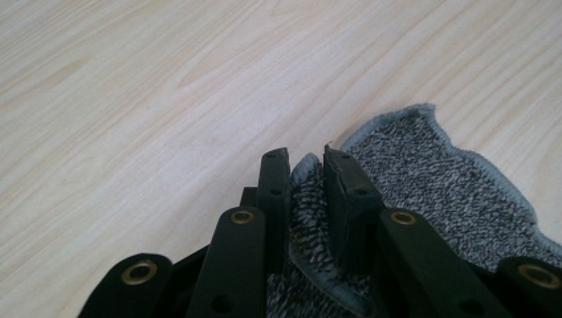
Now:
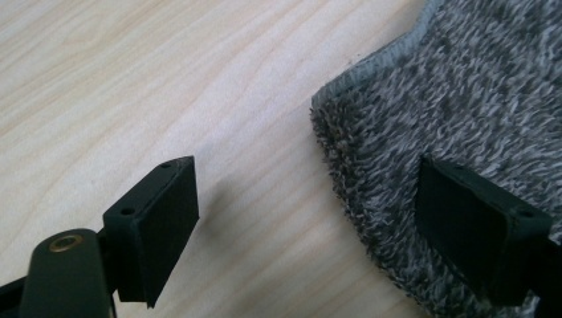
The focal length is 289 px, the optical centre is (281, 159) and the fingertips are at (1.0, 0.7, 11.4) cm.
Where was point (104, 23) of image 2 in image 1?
[94, 165]
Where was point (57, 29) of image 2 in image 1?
[56, 171]
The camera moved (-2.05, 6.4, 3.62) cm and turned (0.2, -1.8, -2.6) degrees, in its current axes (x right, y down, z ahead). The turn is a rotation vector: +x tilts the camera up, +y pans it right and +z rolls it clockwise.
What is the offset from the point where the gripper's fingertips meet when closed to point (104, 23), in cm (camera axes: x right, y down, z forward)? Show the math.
In image 1: (94, 165)
Lens distortion: small
Corrected for the turn = (94, 165) rotated by (-0.2, 1.8, 2.6) degrees = (107, 158)
Disparity in y = 158 - 23 = 135 px
Pixels from centre = 158 - 159 = -1 px
Depth = (focal length * move down - pixels from centre * move ahead) / disparity = (289 * 6.4 - (-1) * 3.62) / 135 = (1849.6 - (-3.62)) / 135 = 1853.22 / 135 = 13.7 cm
Right of the camera = (x - centre x) * depth / focal length = (104 - 281) * 13.7 / 289 = -8.4 cm
Down from the camera = (y - centre y) * depth / focal length = (23 - 159) * 13.7 / 289 = -6.4 cm
From the fingertips = (right, down, depth) - fingertips = (-8.4, -6.4, 13.7) - (1.0, 0.7, 11.4) = (-9.4, -7.1, 2.3) cm
If I closed now, would that point be between the fingertips? no
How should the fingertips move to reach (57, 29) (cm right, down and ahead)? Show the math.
In image 1: (56, 171)
Lens distortion: small
Corrected for the turn = (56, 171) rotated by (-0.2, 1.8, 2.6) degrees = (70, 162)
Disparity in y = 162 - 29 = 133 px
Pixels from centre = 162 - 159 = 3 px
Depth = (focal length * move down - pixels from centre * move ahead) / disparity = (289 * 6.4 - 3 * 3.62) / 133 = (1849.6 - 10.86) / 133 = 1838.74 / 133 = 13.8 cm
Right of the camera = (x - centre x) * depth / focal length = (57 - 281) * 13.8 / 289 = -10.7 cm
Down from the camera = (y - centre y) * depth / focal length = (29 - 159) * 13.8 / 289 = -6.2 cm
From the fingertips = (right, down, depth) - fingertips = (-10.7, -6.2, 13.8) - (1.0, 0.7, 11.4) = (-11.7, -6.9, 2.4) cm
If I closed now, would that point be between the fingertips? no
